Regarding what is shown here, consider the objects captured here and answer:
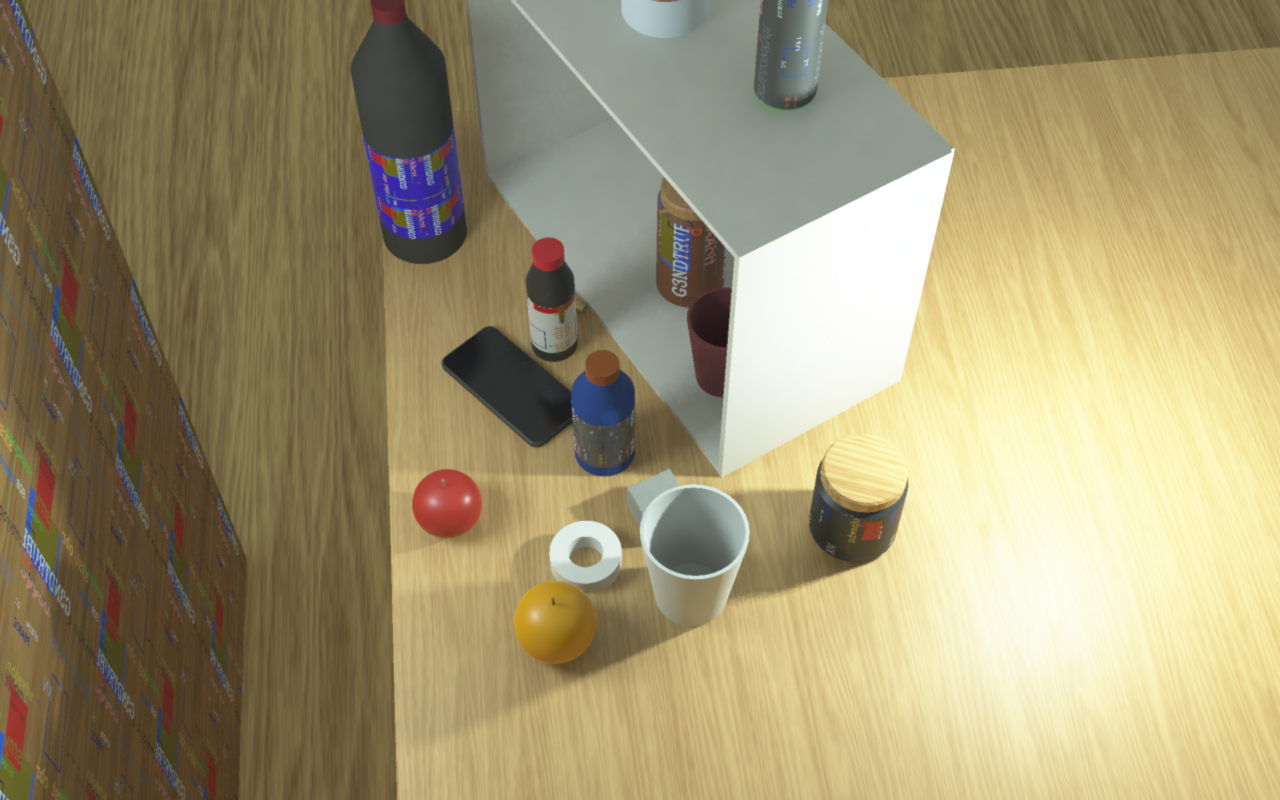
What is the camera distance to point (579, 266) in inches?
64.19

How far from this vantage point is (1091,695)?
1363mm

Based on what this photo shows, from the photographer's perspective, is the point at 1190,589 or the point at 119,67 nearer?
the point at 1190,589

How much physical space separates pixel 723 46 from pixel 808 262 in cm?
21.7

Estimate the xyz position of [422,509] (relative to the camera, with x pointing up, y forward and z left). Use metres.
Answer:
(-0.098, 1.414, 0.194)

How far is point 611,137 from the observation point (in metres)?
1.74

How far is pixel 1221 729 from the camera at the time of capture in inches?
52.98

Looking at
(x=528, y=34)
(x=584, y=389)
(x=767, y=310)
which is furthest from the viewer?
(x=528, y=34)

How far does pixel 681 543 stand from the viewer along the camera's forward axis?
1.41 metres

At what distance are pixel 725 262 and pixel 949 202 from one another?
10.96 inches

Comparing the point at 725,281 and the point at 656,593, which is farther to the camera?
the point at 725,281

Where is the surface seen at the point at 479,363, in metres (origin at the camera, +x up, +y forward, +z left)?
(0.036, 1.556, 0.157)

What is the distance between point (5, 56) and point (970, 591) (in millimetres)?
1041

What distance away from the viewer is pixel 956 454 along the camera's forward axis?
1506mm

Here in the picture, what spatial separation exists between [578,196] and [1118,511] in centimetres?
63.8

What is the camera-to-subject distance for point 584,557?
1441mm

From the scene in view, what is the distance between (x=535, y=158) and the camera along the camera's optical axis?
1718 mm
